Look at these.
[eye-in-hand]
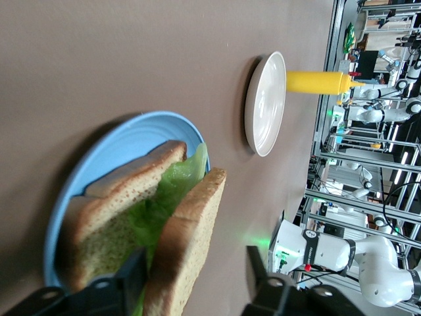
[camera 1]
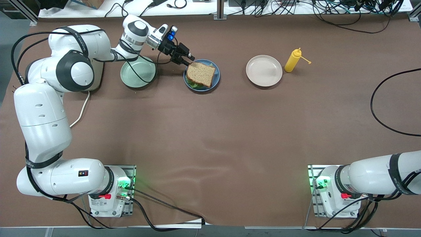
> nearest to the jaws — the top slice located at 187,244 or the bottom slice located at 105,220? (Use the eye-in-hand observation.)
the top slice
